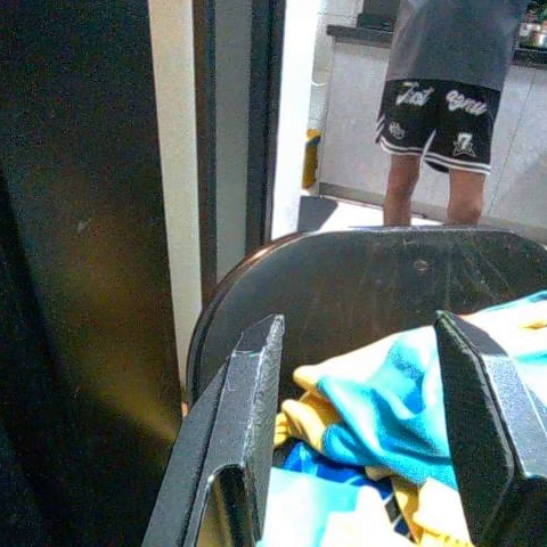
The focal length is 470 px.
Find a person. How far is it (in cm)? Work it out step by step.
Position in the image: (437, 103)
Endpoints: (382, 96), (494, 121)
Apparent size = √((494 − 382)² + (121 − 96)²) = 115 px
Actual size ≈ 27.8 cm
Distance = focal length × actual size ÷ apparent size = 470 × 27.8 ÷ 115 = 113.6 cm
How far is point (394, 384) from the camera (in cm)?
23.0
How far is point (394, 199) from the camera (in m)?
1.30
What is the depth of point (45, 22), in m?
0.16
